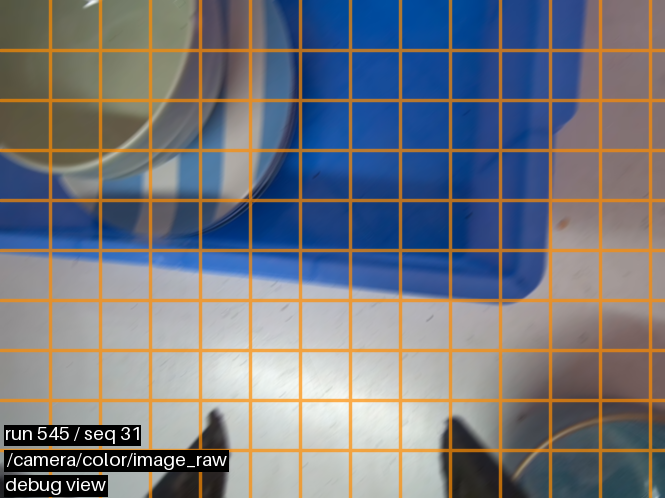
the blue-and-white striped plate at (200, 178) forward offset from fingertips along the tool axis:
6.8 in
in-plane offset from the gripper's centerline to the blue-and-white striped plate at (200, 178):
3.7 in left, 1.0 in up
